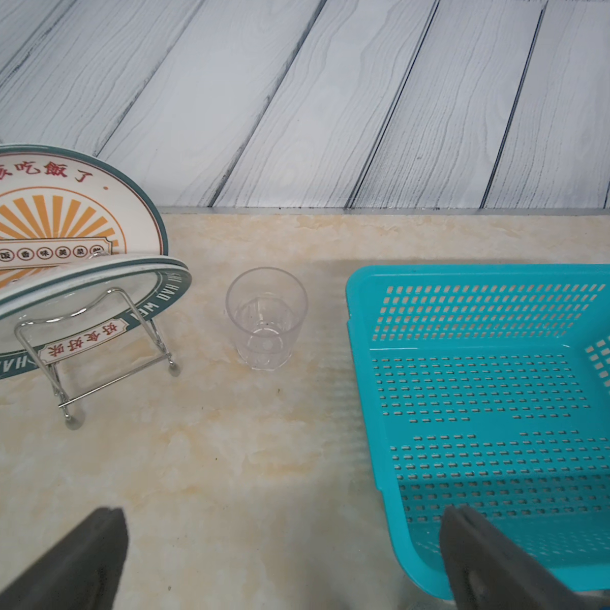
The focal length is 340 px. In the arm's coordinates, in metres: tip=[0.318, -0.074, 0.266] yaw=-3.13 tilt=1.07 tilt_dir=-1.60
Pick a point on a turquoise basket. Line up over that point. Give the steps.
Turquoise basket: pixel (554, 397)
Where the gripper would land: (253, 553)
Error right in the image ≈ 0.343 m
Error up in the image ≈ 0.143 m
Image right, in the arm's axes = (cos(yaw), sin(yaw)) = (cos(-3.13), sin(-3.13)) = (-1.000, -0.012)
Image up, in the arm's axes = (-sin(yaw), cos(yaw)) = (0.012, -1.000)
Move = error right × image right + error up × image up = 0.343 × (-1.000, -0.012) + 0.143 × (0.012, -1.000) = (-0.341, -0.147) m
Goal = tip + move = (0.318, -0.074) + (-0.341, -0.147) = (-0.023, -0.221) m
Distance to move = √((-0.341)² + (-0.147)²) = 0.371 m
Already lined up (within 0.02 m)? 0.371 ≥ 0.02, so no
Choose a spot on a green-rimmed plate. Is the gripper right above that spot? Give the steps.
Green-rimmed plate: pixel (12, 210)
Where the gripper would land: (253, 553)
Error right in the image ≈ -0.200 m
Error up in the image ≈ 0.205 m
Image right, in the arm's axes = (cos(yaw), sin(yaw)) = (cos(-3.13), sin(-3.13)) = (-1.000, -0.012)
Image up, in the arm's axes = (-sin(yaw), cos(yaw)) = (0.012, -1.000)
Move = error right × image right + error up × image up = -0.200 × (-1.000, -0.012) + 0.205 × (0.012, -1.000) = (0.202, -0.203) m
Goal = tip + move = (0.318, -0.074) + (0.202, -0.203) = (0.520, -0.277) m
Distance to move = √(0.202² + (-0.203)²) = 0.286 m
Lined up (within 0.02 m)? 0.286 ≥ 0.02, so no
